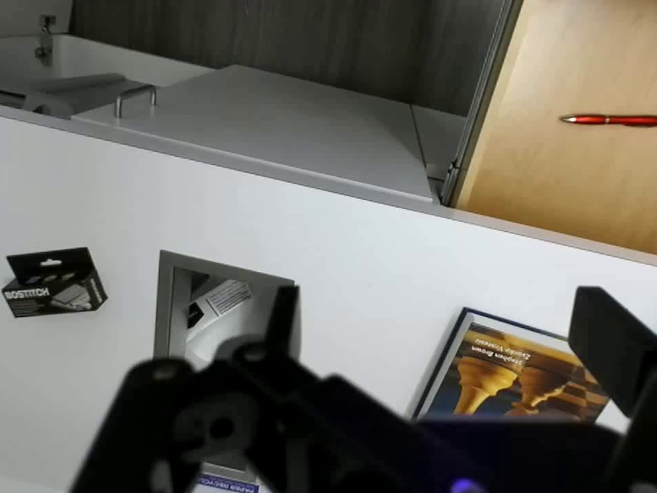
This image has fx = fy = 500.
Q1. The black Bostitch box seen at (54, 286): how wide in centimetres? A rough figure will do. Number only.
A1. 8

Q2. What would the black Bostitch box seen at (54, 286) measure tip to tip in centimetres? A rough figure will do. Number only.
A2. 11

Q3. So how far away from us is the red pen seen at (632, 120) in this picture in centimetres? A rough figure will do. Number only.
A3. 63

Q4. Give the depth of the black Bostitch box seen at (54, 286) relative to the camera. Answer in centimetres. A rough figure will do. Number only.
A4. 60

Q5. Straight-line distance, the red pen seen at (632, 120) to the black Bostitch box seen at (54, 286) in centimetres? A rough figure will do. Number only.
A5. 74

